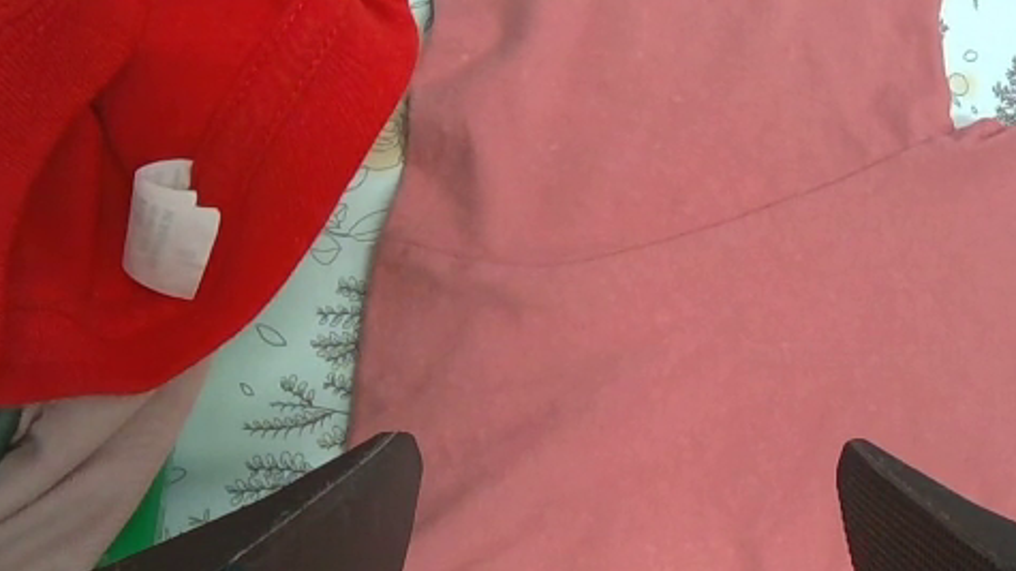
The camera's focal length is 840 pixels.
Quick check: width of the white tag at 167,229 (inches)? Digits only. 0.6
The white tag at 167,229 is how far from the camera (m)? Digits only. 0.164
